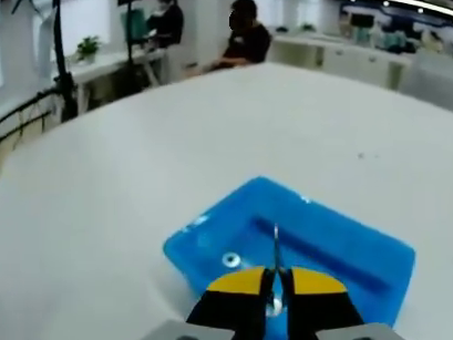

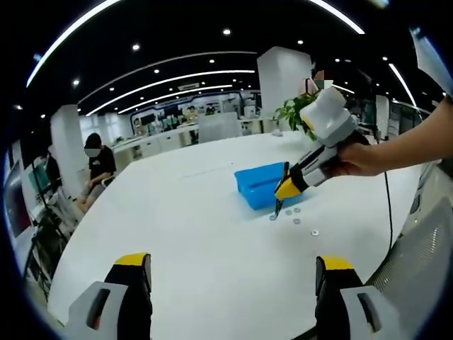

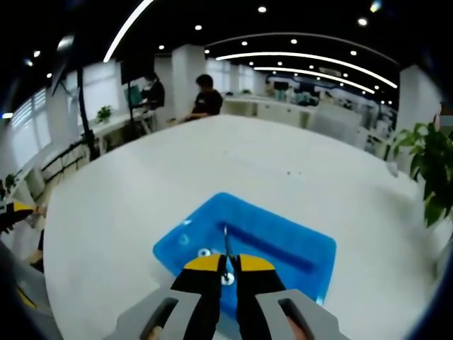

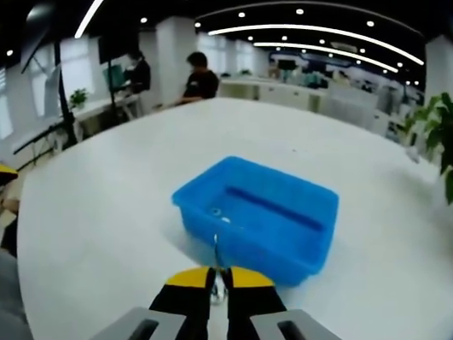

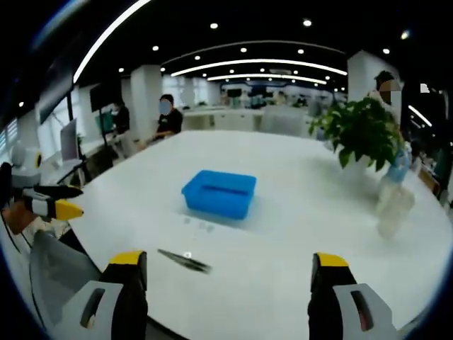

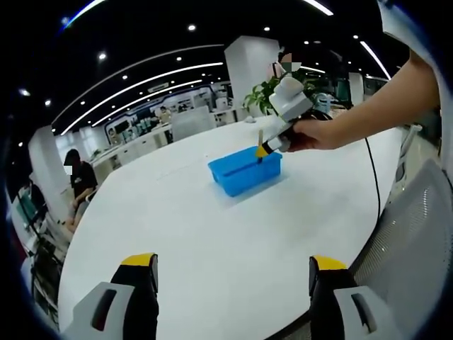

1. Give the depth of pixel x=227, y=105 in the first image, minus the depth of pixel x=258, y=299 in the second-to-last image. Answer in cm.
39.5 centimetres
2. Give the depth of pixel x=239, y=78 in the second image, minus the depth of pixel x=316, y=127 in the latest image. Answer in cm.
410.4 centimetres
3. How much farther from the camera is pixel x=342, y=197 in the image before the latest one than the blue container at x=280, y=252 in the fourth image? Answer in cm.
24.9 centimetres
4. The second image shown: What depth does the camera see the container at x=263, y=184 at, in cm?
44.5 centimetres
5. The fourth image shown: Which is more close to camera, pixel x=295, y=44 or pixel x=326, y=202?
pixel x=326, y=202
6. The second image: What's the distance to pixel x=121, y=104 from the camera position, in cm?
379.4 centimetres
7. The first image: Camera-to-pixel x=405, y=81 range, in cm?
96.0 centimetres
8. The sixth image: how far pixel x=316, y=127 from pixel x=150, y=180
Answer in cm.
58.8 centimetres
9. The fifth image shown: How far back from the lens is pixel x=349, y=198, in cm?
38.1 centimetres
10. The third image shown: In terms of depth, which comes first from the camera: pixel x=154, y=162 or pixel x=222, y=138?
pixel x=154, y=162
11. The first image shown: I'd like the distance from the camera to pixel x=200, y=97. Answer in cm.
64.3 centimetres
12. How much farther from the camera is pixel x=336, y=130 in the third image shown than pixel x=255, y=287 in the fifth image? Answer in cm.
79.3 centimetres
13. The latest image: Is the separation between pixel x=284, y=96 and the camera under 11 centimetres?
no
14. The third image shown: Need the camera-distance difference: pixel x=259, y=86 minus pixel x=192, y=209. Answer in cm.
466.0 centimetres
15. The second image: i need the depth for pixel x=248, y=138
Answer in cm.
107.6 centimetres
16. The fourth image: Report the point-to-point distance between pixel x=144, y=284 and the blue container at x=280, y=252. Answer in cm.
14.4 centimetres
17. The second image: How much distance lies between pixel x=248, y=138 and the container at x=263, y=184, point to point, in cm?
71.5 centimetres
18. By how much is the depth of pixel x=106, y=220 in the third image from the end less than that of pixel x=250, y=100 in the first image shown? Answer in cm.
37.8 centimetres
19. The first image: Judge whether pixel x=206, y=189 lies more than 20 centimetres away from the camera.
yes
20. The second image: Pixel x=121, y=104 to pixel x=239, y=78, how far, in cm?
444.9 centimetres
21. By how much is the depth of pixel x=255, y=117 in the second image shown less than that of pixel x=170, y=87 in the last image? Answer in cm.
77.6 centimetres
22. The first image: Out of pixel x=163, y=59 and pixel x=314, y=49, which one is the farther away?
pixel x=314, y=49
